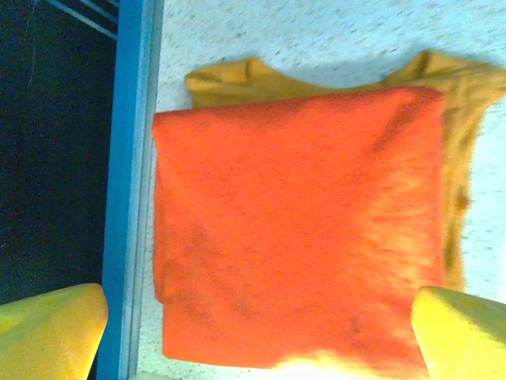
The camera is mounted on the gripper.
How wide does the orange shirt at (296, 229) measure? 22.5 cm
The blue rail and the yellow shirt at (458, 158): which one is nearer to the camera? The yellow shirt
